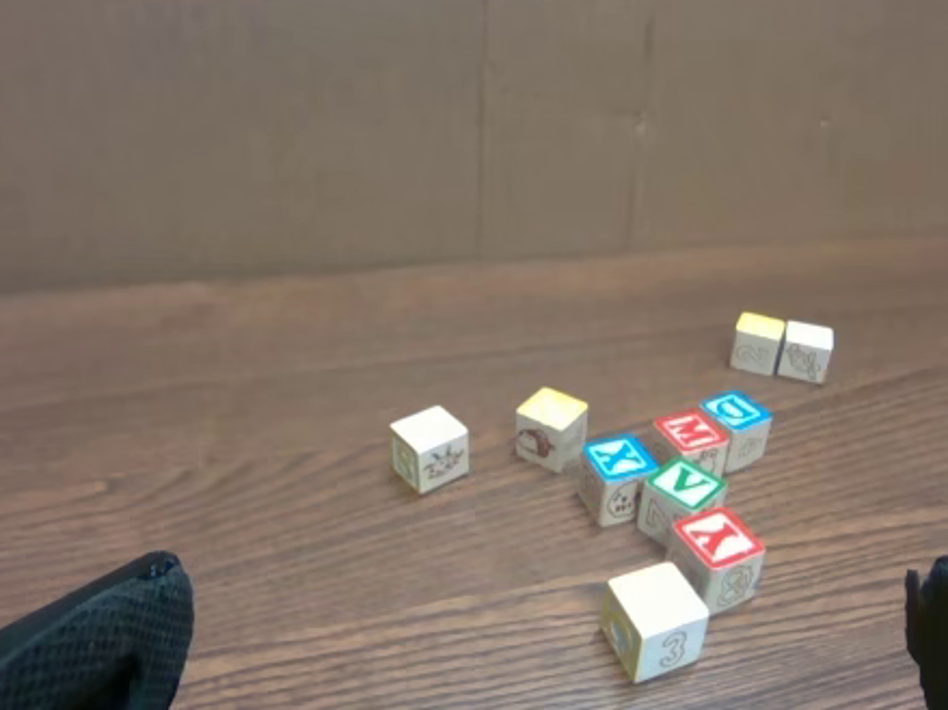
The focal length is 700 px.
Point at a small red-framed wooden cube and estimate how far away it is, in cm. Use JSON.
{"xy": [696, 437], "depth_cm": 36.7}
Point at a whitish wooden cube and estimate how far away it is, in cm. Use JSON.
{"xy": [653, 605], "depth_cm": 27.1}
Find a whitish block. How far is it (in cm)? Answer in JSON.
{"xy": [551, 415], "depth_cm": 37.7}
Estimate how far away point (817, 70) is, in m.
0.651
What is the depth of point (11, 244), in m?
0.528
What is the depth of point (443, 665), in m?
0.276
